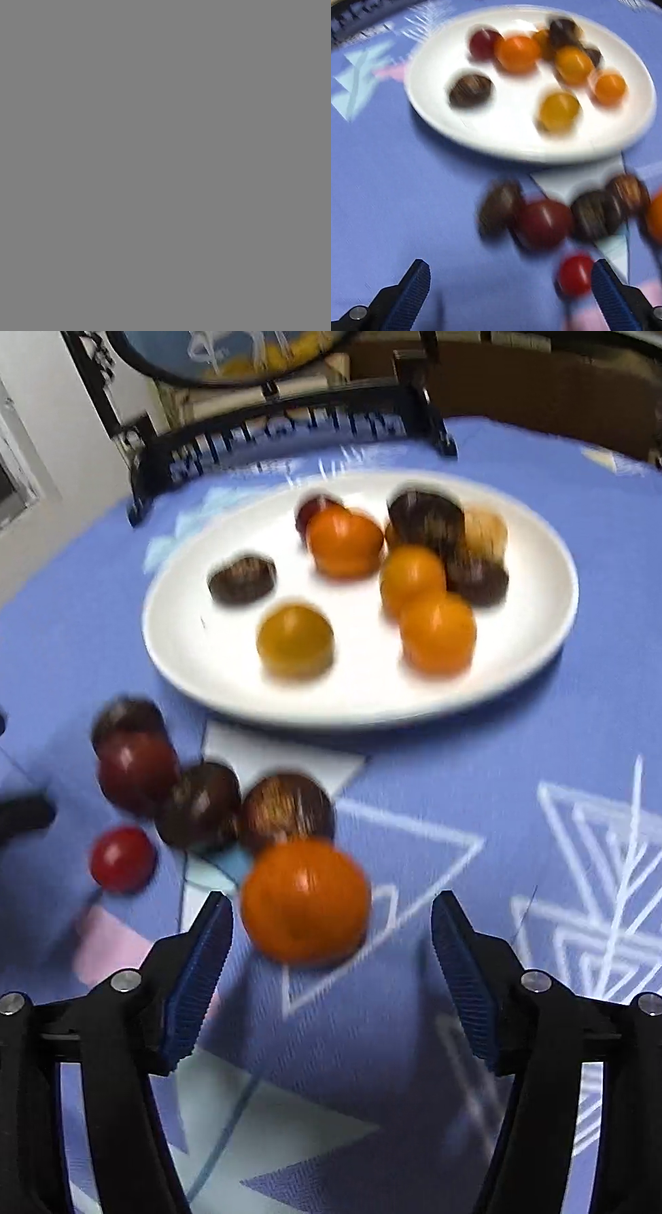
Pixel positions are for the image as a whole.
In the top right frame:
Query: I need to know which of the dark red fruit located at (545, 222) and the white plate located at (497, 131) is farther from the camera.
Result: The white plate.
Query: What's the range from the camera to the dark striped fruit located at (499, 208), in m?
Result: 0.15 m.
Query: Is it the blue patterned tablecloth located at (352, 196) or the small red fruit located at (576, 274) that's closer to the camera?
Result: The small red fruit.
Query: Let me know whether the dark striped fruit located at (499, 208) exceeds 0.06 m in width. Return a boolean.
Result: False
